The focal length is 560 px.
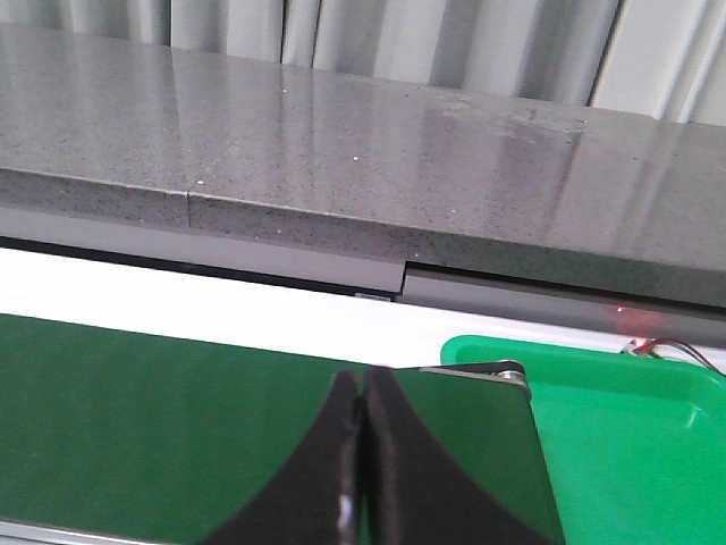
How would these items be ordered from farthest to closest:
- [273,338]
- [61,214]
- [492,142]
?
[492,142], [61,214], [273,338]

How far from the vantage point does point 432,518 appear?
6.4 cm

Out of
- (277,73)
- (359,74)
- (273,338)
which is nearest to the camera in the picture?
(273,338)

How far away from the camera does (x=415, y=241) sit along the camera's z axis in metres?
0.55

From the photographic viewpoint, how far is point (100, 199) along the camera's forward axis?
0.55 m

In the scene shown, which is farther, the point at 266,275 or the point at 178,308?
the point at 266,275

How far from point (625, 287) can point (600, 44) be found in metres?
0.65

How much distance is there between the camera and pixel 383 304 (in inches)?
22.97

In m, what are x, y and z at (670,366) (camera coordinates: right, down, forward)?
(0.275, 0.094, 0.498)

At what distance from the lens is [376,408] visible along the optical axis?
0.09 m

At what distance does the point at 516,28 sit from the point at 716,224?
21.96 inches

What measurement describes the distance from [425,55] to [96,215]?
71.5cm

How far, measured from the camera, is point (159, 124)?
2.294 ft

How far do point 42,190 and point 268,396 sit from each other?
35.2 centimetres

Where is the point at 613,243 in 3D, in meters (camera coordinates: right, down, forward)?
(0.252, -0.016, 0.558)

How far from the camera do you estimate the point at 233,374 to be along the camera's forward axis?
37.1 centimetres

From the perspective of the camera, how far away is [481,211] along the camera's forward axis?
23.20 inches

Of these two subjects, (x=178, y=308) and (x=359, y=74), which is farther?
(x=359, y=74)

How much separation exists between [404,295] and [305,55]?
662mm

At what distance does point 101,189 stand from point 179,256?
100 millimetres

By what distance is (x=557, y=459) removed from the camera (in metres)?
0.43

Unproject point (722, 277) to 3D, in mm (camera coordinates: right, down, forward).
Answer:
(344, 17, 534)

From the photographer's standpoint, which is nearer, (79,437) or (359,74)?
(79,437)
